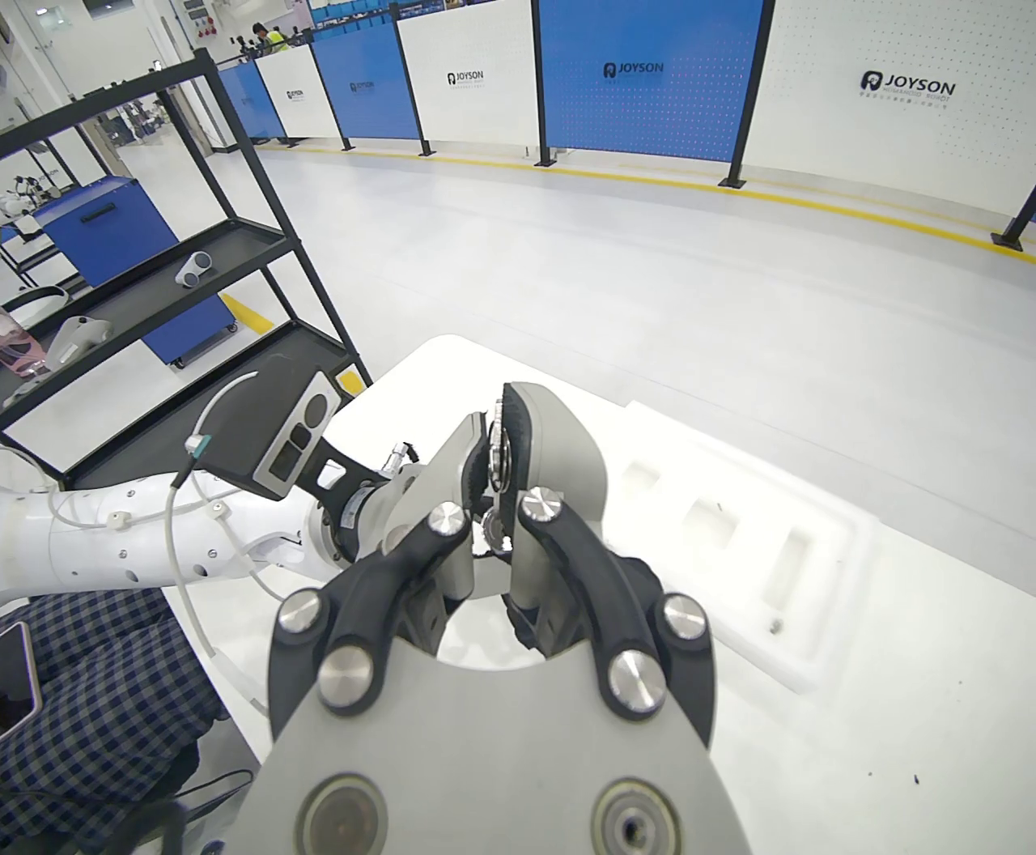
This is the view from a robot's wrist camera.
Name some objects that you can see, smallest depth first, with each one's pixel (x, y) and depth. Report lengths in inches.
- white foam tray: [778, 563], 15.4 in
- black metal shelf cart: [137, 301], 32.6 in
- white VR controller: [199, 262], 34.6 in
- blue tool cabinet: [108, 226], 58.5 in
- blue barrier panel: [655, 77], 98.7 in
- white barrier panel: [472, 69], 125.5 in
- blue barrier panel: [363, 73], 146.3 in
- white barrier panel: [290, 77], 164.1 in
- blue barrier panel: [243, 82], 181.2 in

